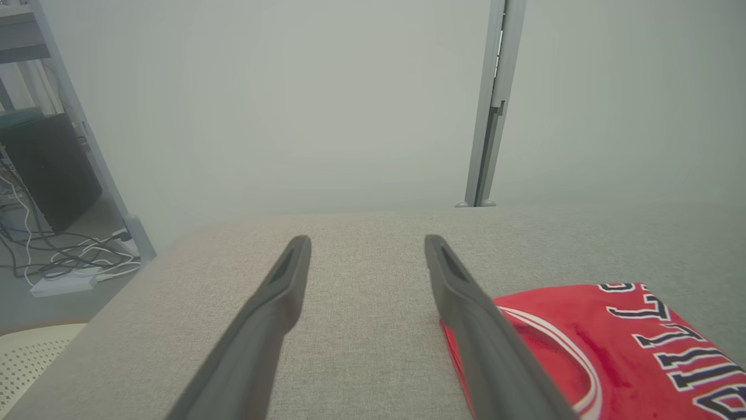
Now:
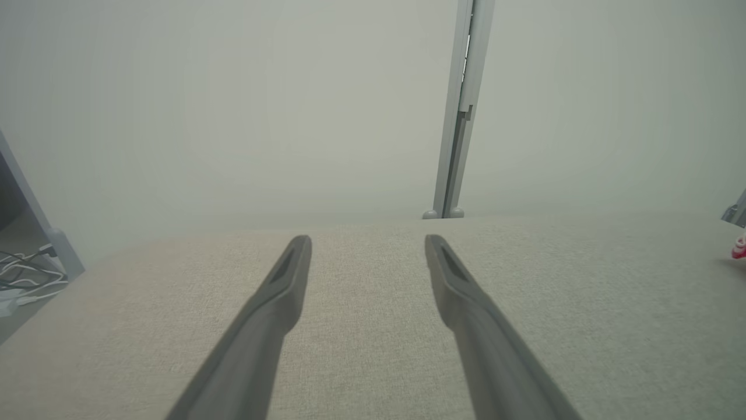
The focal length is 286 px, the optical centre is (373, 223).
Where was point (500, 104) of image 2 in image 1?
[532, 98]
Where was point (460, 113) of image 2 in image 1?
[493, 108]
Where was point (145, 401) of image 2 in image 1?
hidden
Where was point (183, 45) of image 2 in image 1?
[244, 54]
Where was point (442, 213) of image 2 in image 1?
[474, 203]
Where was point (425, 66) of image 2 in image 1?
[458, 65]
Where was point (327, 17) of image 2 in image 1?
[369, 24]
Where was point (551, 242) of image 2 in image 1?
[574, 226]
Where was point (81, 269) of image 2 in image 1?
[152, 251]
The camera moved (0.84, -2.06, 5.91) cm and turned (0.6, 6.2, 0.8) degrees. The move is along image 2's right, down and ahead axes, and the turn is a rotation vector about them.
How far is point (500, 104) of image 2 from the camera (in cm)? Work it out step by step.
Same point in image 1: (532, 98)
Lens distortion: small
Without the rotation = (532, 98) rotated by (-0.6, -6.2, -0.8) degrees = (491, 106)
Parallax in x = 491 - 500 = -9 px, too small to triangulate
Depth by eye ~ 65.5 cm
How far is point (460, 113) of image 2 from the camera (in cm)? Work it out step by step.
Same point in image 1: (493, 108)
Lens distortion: small
Without the rotation = (493, 108) rotated by (-0.6, -6.2, -0.8) degrees = (456, 114)
Parallax in x = 456 - 460 = -4 px, too small to triangulate
Depth by eye ~ 66.6 cm
